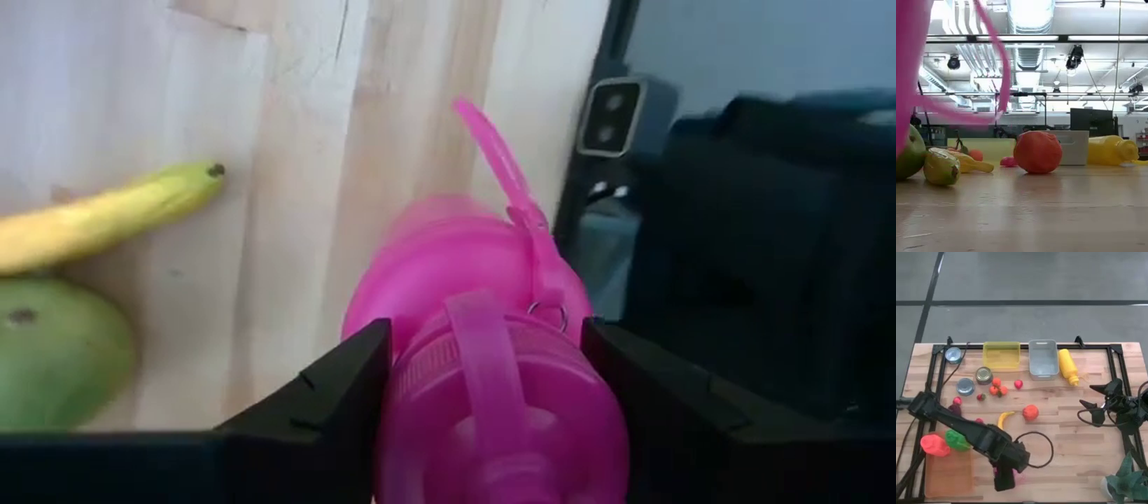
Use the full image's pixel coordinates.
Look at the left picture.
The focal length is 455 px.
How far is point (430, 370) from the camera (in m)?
0.075
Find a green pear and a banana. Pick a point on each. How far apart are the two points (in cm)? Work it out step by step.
Green pear: pixel (56, 352), depth ≈ 18.6 cm
Banana: pixel (105, 216), depth ≈ 19.8 cm
Gap across the image ≈ 5.8 cm
Depth gap = 19.8 − 18.6 = 1.2 cm
Distance = √(gap across the image² + depth gap²) = √(5.8² + 1.2²) = 5.9 cm
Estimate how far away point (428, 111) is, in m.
0.259
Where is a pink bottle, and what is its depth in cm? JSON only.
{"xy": [476, 378], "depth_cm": 7.1}
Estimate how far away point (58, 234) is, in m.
0.193
